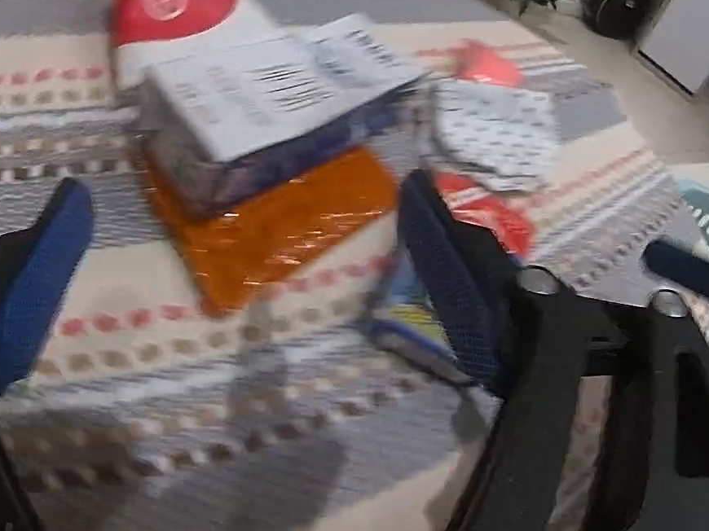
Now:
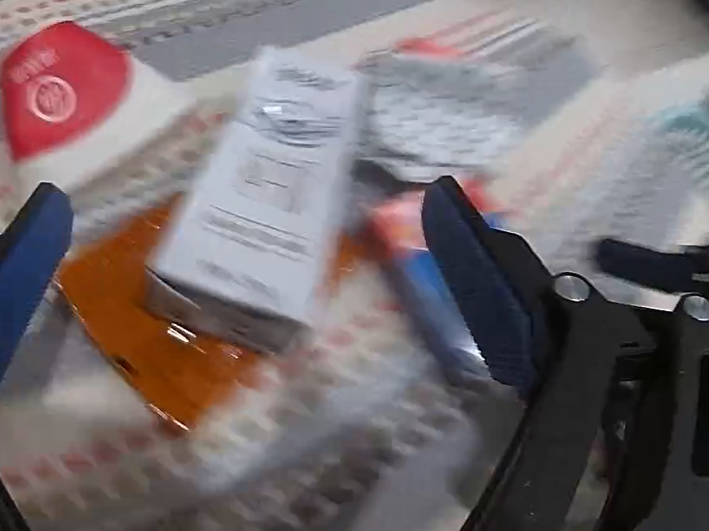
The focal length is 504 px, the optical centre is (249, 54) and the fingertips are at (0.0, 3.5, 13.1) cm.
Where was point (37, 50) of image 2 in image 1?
out of view
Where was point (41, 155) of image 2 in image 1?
[144, 44]
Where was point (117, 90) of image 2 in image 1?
[222, 8]
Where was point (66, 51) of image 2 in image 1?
out of view
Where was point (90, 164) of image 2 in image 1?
[185, 61]
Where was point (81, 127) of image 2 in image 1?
[183, 29]
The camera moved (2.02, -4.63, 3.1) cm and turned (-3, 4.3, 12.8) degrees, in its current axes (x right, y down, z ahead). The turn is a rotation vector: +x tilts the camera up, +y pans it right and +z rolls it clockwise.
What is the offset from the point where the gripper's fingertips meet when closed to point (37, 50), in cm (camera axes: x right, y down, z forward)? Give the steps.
Same point in image 1: out of view, so can't triangulate
Estimated depth ≈ 21.2 cm
Right of the camera ≈ -9.5 cm
Down from the camera ≈ -0.2 cm
Offset = (right, down, depth) − fingertips = (-9.5, -0.2, 21.2) − (0.0, 3.5, 13.1) = (-9.5, -3.7, 8.1) cm
Is that point where the fingertips would close? no
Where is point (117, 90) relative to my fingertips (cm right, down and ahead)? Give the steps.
Same point in image 1: (222, 8)
Lens distortion: small
Without the rotation = (222, 8) rotated by (3, -4.3, -12.8) degrees = (171, -8)
Shift in y = -8 − 90 = -98 px
Pixels from centre = -8 − 54 = -62 px
Depth = (focal length × move down − pixels from centre × move ahead) ÷ shift = (504 × (-4.63) − (-62) × 3.1) ÷ (-98) = (-2333.52 − (-192.2)) ÷ (-98) = -2141.32 ÷ (-98) = 21.9 cm
Right of the camera = (x − centre x) × depth ÷ focal length = (117 − 249) × 21.9 ÷ 504 = -5.7 cm
Down from the camera = (y − centre y) × depth ÷ focal length = (90 − 54) × 21.9 ÷ 504 = 1.6 cm
Offset = (right, down, depth) − fingertips = (-5.7, 1.6, 21.9) − (0.0, 3.5, 13.1) = (-5.7, -1.9, 8.8) cm
Is that point where the fingertips would close? no
